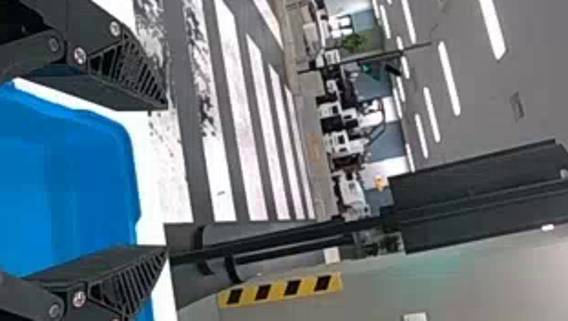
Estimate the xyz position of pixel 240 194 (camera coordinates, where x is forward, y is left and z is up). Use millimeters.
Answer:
(3357, 366, -288)

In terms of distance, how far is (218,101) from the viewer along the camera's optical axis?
3.33 m

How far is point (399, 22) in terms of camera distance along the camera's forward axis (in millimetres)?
7541

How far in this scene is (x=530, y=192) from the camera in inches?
58.14

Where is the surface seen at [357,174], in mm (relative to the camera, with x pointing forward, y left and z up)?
(8371, -1554, -296)

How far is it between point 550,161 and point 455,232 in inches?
18.41

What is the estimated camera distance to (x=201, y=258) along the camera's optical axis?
5.811ft

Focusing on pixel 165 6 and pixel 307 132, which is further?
pixel 307 132

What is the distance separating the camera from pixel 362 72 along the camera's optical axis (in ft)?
25.88

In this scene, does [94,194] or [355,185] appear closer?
[94,194]

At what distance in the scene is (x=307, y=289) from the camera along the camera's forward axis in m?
2.36

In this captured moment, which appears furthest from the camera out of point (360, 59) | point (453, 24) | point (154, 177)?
point (360, 59)

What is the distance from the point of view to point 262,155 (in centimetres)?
429.2

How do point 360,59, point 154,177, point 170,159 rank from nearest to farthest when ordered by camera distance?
point 154,177 < point 170,159 < point 360,59

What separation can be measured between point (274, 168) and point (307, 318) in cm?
254.9

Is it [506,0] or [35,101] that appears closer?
[35,101]

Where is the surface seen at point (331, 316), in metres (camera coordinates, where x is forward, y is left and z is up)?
(2.308, -0.282, -0.928)

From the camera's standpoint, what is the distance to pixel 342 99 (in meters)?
8.09

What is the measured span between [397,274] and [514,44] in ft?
9.79

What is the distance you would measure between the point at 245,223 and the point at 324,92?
4787 mm

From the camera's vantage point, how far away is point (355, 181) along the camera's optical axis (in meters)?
8.39

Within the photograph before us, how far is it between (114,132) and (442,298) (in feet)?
7.11

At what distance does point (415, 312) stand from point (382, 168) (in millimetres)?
6348
